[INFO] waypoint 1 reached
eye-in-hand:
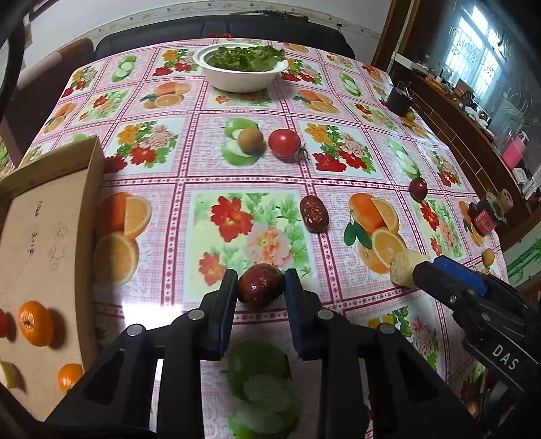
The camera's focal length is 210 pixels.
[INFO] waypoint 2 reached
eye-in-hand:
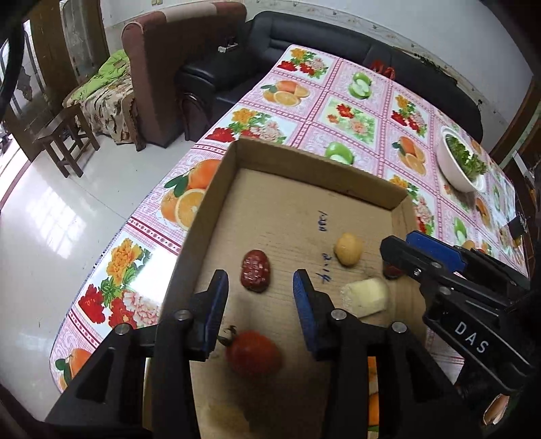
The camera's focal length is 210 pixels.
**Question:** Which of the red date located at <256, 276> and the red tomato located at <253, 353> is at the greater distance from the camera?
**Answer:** the red date

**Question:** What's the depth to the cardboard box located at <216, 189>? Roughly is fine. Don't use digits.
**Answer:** eighteen centimetres

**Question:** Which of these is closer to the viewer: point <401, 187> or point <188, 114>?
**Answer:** point <401, 187>

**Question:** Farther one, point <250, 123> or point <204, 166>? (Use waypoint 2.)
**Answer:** point <250, 123>

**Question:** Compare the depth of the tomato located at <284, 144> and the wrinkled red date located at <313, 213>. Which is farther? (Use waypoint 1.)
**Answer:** the tomato

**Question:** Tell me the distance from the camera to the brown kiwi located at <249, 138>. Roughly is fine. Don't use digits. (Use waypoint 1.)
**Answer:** twenty centimetres

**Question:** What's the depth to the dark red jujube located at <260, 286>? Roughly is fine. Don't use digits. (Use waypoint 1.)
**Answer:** ten centimetres

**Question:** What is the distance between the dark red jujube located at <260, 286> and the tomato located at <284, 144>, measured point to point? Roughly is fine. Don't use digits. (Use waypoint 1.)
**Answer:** fourteen centimetres

